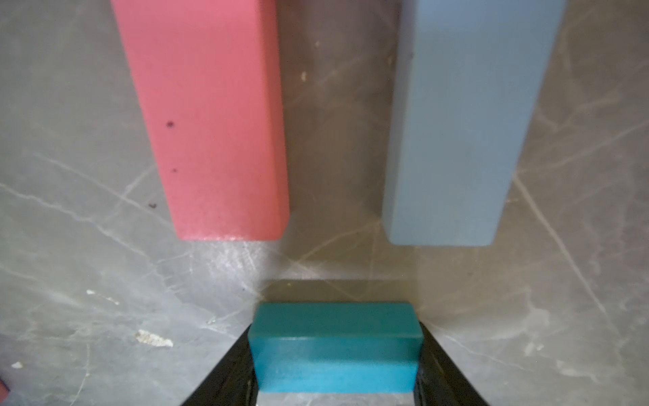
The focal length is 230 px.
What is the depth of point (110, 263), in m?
0.082
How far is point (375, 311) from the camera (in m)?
0.084
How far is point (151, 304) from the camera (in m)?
0.090
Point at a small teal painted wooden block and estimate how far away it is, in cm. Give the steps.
Location: (323, 347)
Edge pixels: (250, 348), (420, 348)
Apparent size = 420 − 250 = 170 px
Physical size ≈ 5.8 cm
Distance = focal length × physical size / apparent size = 230 × 5.8 / 170 = 7.8 cm
